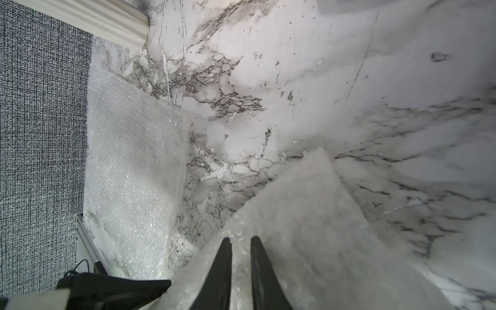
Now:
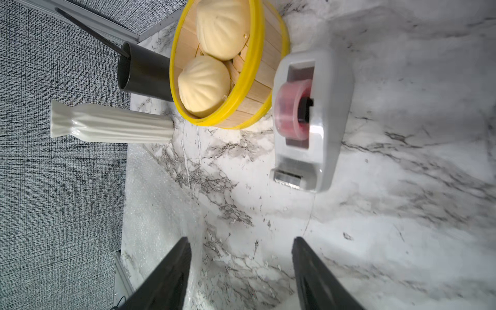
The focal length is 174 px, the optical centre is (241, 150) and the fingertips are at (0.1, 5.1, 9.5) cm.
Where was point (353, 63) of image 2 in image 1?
out of view
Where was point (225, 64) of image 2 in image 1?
out of view
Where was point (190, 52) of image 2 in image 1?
out of view
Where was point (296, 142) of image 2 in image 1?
out of view
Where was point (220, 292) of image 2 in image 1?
[210, 219]
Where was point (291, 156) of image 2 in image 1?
out of view
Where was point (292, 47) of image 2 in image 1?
out of view
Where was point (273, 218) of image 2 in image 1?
[299, 85]
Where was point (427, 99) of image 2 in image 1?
out of view
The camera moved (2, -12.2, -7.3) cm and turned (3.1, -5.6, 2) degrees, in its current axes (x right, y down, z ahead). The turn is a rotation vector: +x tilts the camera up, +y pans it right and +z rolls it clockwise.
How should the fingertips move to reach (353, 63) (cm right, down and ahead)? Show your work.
In image 1: out of view, so can't triangulate
Depth: about 15.6 cm
Right of the camera: about 10.1 cm
Down from the camera: about -7.3 cm
From the fingertips = (right, down, depth) - fingertips = (10.1, -7.3, 15.6) - (0.1, 5.1, 9.5) = (10.0, -12.4, 6.1) cm
Between the fingers? no
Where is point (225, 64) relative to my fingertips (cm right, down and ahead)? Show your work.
In image 1: out of view, so can't triangulate
Depth: about 22.6 cm
Right of the camera: about -2.1 cm
Down from the camera: about -10.4 cm
From the fingertips = (right, down, depth) - fingertips = (-2.1, -10.4, 22.6) - (0.1, 5.1, 9.5) = (-2.2, -15.5, 13.1) cm
Between the fingers? no
